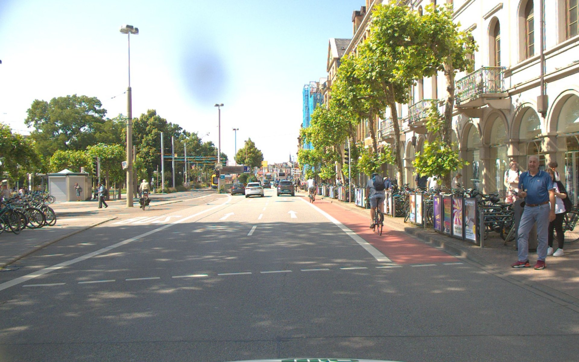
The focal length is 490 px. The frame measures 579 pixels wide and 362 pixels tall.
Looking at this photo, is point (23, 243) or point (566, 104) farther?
point (566, 104)

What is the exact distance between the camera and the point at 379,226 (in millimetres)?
15766

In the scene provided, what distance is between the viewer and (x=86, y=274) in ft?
26.0

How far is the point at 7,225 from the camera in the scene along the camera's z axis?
1709cm

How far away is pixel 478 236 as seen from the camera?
34.1ft

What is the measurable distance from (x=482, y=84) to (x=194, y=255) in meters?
16.2

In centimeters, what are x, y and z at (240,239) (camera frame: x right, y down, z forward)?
(-140, 151, 1261)

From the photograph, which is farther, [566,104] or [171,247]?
[566,104]

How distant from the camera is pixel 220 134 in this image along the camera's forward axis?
73.2 meters

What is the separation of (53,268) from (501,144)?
20.1m

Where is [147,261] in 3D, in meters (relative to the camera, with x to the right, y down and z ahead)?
(-2.76, 1.50, 9.16)

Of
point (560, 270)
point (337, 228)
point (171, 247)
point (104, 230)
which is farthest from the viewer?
point (104, 230)

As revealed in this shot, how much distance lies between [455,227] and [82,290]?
844cm

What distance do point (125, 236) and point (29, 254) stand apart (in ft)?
11.3

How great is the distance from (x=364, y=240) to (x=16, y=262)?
7.69 m

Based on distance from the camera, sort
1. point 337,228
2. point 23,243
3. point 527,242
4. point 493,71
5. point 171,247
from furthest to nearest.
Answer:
point 493,71 → point 337,228 → point 23,243 → point 171,247 → point 527,242

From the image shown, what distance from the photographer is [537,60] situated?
16.9 metres

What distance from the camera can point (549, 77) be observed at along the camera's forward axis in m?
16.1

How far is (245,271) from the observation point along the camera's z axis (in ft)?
26.6

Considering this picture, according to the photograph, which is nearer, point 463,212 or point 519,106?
point 463,212

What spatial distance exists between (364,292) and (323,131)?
29000 mm

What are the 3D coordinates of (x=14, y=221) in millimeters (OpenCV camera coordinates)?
(-9128, 1345, 15900)

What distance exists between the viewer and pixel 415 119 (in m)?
27.6
